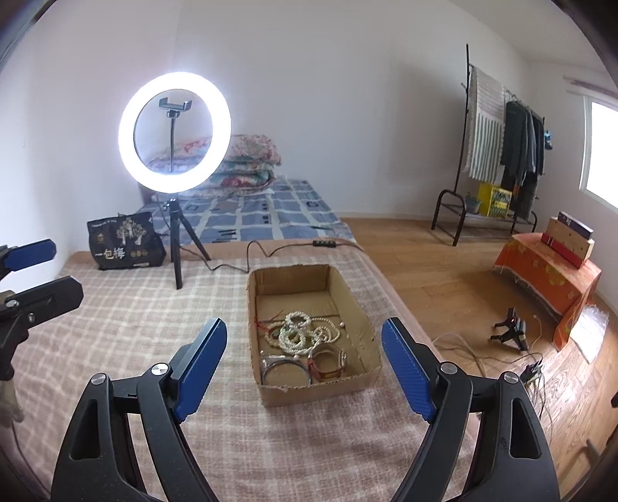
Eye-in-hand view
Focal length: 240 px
From the camera's viewpoint, the closer of the watch at (328, 361) and the spot at pixel (126, 202) is the watch at (328, 361).
For the spot at pixel (112, 314) versus the spot at pixel (425, 158), the deeper object is the spot at pixel (425, 158).
The distance from the camera to the spot at pixel (213, 215) comes out to 945 millimetres.
The real-world distance between the spot at pixel (134, 265) and the watch at (328, 361) is approximately 548 millimetres.
In the real scene, the spot at pixel (126, 202) and the spot at pixel (265, 441) are separated by 1186 millimetres, point to point.
Looking through the camera, the spot at pixel (265, 441) is about 226 millimetres away.
